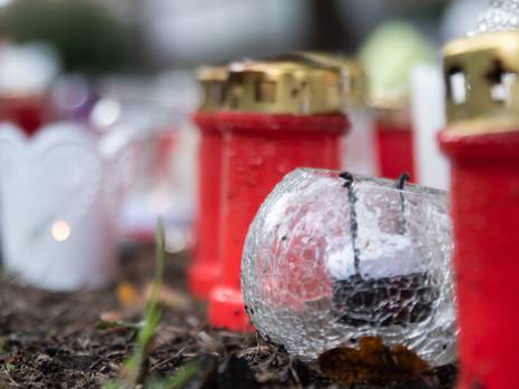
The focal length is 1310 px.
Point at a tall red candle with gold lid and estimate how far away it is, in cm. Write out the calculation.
Location: (270, 151)
Edge pixels: (212, 322), (303, 57)
Size in pixels = sqrt((303 - 212)**2 + (322 - 57)**2) = 280 px
Physical size ~ 12.2 cm
Distance from the camera = focal length * physical size / size in pixels = 1310 * 12.2 / 280 = 57.1 cm
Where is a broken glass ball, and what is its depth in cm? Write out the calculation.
Location: (351, 266)
Edge pixels: (246, 246), (451, 284)
Size in pixels = sqrt((451 - 246)**2 + (284 - 246)**2) = 208 px
Physical size ~ 7.8 cm
Distance from the camera = focal length * physical size / size in pixels = 1310 * 7.8 / 208 = 49.1 cm
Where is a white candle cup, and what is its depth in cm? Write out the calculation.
Location: (54, 207)
Edge pixels: (33, 136), (78, 288)
Size in pixels = sqrt((78 - 33)**2 + (288 - 136)**2) = 159 px
Physical size ~ 8.7 cm
Distance from the camera = focal length * physical size / size in pixels = 1310 * 8.7 / 159 = 71.7 cm
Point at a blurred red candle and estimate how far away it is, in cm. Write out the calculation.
Location: (208, 183)
Edge pixels: (204, 297), (213, 67)
Size in pixels = sqrt((213 - 204)**2 + (297 - 67)**2) = 230 px
Physical size ~ 12.0 cm
Distance from the camera = focal length * physical size / size in pixels = 1310 * 12.0 / 230 = 68.3 cm
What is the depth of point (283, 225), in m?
0.50
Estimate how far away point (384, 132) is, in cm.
81.3
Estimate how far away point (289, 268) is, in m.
0.49
